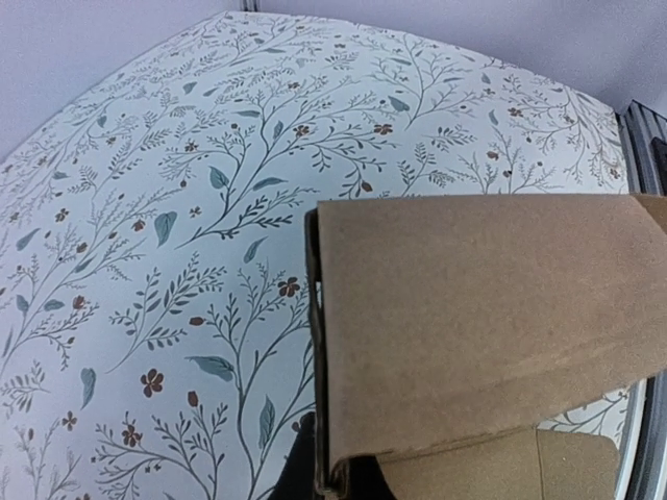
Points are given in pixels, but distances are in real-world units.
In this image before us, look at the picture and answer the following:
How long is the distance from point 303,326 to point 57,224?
0.251 m

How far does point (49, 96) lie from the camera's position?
372 millimetres

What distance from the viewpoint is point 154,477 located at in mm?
151

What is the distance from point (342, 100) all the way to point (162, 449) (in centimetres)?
34.1

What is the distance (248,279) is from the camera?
0.226 meters

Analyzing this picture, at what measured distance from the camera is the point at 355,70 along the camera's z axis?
38.9cm

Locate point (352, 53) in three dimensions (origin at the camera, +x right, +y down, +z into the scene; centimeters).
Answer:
(2.9, -25.1, 42.1)

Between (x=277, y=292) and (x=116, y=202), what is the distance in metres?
0.178

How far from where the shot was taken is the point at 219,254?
23.8cm

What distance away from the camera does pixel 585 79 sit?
40.2cm

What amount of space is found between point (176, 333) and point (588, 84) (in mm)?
608

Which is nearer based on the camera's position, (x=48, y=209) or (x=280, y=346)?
(x=280, y=346)

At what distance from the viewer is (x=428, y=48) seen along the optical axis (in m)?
0.436

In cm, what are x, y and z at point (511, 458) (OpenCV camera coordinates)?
(9.0, 10.6, 13.9)

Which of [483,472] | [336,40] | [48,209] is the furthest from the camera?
[336,40]

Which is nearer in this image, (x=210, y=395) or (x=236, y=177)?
(x=210, y=395)

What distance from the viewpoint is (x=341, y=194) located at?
0.876 ft

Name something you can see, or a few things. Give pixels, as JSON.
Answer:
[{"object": "panel", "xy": [479, 324]}]
